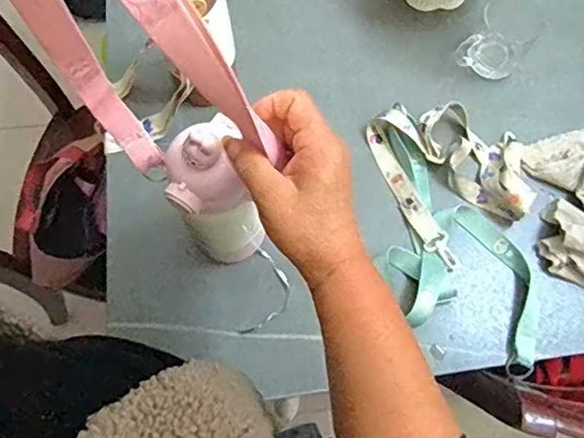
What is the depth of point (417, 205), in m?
0.627
